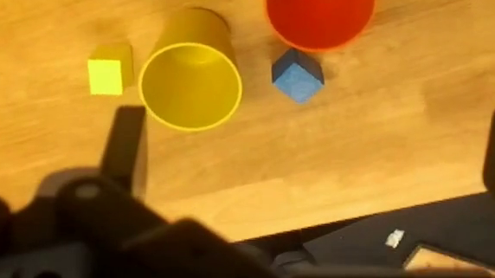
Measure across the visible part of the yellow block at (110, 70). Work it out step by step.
Real size ≈ 4.3 cm
Edges: (110, 44), (110, 94)
Size in pixels = 94 - 44 = 50 px
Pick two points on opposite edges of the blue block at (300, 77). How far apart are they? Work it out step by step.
Real size ≈ 4.2 cm
Edges: (280, 57), (315, 92)
Size in pixels = √((315 - 280)² + (92 - 57)²) = 49 px
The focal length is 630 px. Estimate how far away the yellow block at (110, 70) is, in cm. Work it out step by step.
Depth = focal length · real size / size in pixels = 630 · 4.3 / 50 = 54.2 cm
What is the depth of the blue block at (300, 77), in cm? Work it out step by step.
Depth = focal length · real size / size in pixels = 630 · 4.2 / 49 = 54.0 cm
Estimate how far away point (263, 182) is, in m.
0.620
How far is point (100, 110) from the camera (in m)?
0.590
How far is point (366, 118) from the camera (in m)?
0.576
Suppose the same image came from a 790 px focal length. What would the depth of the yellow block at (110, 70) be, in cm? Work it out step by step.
Depth = focal length · real size / size in pixels = 790 · 4.3 / 50 = 67.9 cm
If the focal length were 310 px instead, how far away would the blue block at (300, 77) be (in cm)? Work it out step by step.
Depth = focal length · real size / size in pixels = 310 · 4.2 / 49 = 26.6 cm
